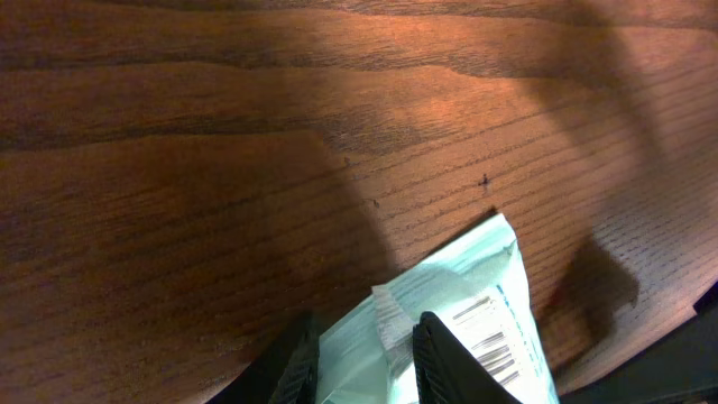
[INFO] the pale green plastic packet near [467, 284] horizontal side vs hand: Right.
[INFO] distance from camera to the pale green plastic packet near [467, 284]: 4.2 inches.
